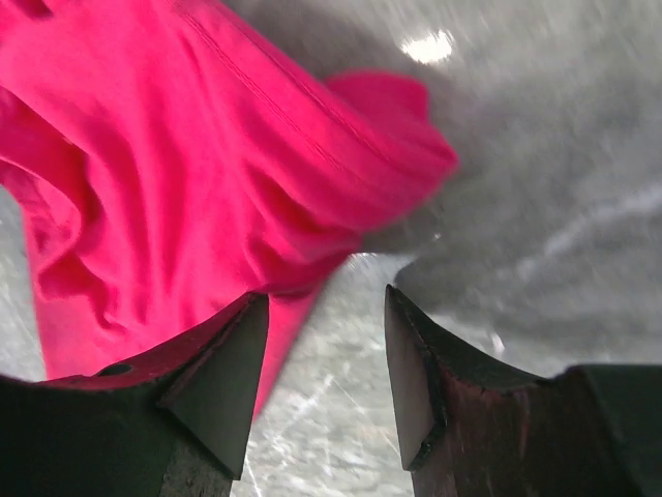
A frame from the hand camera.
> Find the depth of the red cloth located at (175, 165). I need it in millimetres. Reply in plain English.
The red cloth located at (175, 165) has a depth from the camera of 159 mm.
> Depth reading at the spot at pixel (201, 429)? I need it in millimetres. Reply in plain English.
In this image, the depth of the spot at pixel (201, 429) is roughly 79 mm.
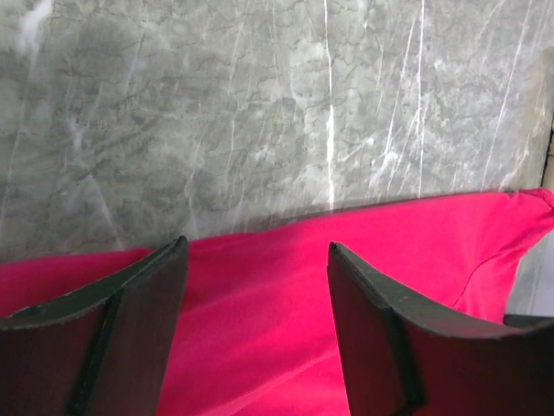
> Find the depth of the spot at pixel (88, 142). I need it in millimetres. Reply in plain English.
The spot at pixel (88, 142) has a depth from the camera of 121 mm.
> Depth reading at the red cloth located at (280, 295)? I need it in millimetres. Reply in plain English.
In this image, the depth of the red cloth located at (280, 295) is roughly 197 mm.
